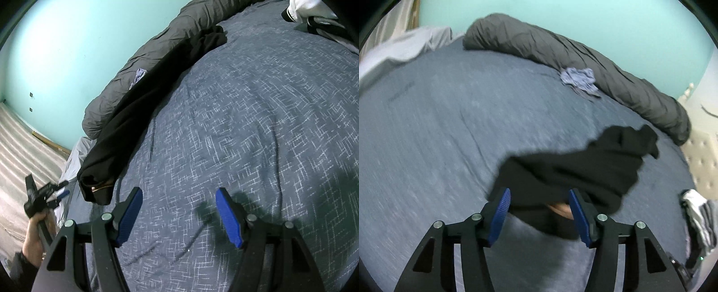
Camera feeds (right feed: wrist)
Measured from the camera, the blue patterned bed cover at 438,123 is 243 mm away.
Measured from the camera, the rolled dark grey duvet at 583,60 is 599 mm away.
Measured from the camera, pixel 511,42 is 531 mm away.
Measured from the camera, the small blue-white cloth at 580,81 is 569 mm away.
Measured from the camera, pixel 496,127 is 290 mm away.
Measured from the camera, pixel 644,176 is 368 mm away.
